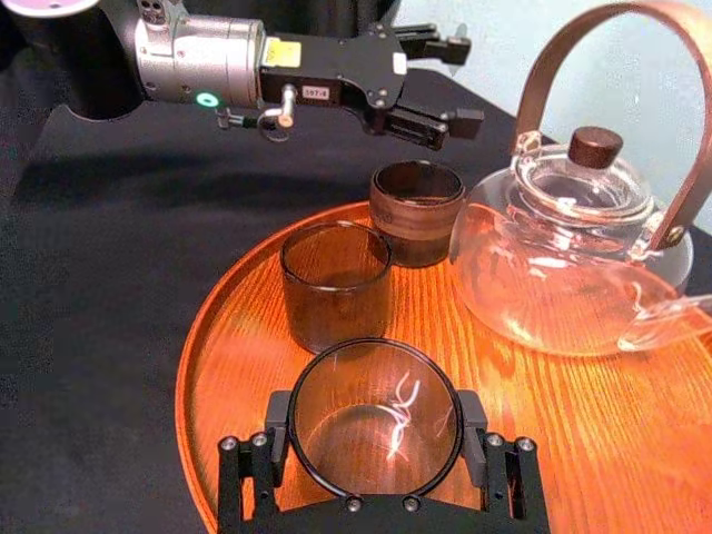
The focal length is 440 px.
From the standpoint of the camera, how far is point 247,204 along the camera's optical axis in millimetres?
417

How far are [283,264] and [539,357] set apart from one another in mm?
168

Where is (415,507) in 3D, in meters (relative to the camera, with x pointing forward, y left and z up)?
(0.122, -0.016, -0.066)

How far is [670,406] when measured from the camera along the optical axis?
246mm

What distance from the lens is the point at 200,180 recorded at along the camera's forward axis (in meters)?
0.452

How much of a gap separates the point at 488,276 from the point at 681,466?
137mm

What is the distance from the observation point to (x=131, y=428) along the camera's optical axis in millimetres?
237

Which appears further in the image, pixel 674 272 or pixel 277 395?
pixel 674 272

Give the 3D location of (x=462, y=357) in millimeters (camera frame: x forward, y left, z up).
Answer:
(274, -65, -53)

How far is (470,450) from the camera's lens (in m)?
0.157

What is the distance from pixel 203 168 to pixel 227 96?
0.640 feet

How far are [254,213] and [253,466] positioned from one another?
291 mm

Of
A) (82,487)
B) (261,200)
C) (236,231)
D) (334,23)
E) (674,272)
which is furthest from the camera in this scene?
(334,23)

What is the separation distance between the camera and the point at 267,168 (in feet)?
1.559

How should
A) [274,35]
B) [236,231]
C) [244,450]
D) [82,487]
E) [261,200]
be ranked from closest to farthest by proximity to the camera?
[244,450] → [82,487] → [274,35] → [236,231] → [261,200]

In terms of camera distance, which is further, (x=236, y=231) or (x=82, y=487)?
(x=236, y=231)

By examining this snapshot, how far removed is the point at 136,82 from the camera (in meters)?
0.293

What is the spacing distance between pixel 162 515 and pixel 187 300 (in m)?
0.149

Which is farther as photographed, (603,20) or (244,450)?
(603,20)

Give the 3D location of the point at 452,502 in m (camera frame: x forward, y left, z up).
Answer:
(0.197, -0.042, -0.103)

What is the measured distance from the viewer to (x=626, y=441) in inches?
9.05

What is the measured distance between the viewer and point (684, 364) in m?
0.268

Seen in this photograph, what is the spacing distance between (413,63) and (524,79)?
299 millimetres
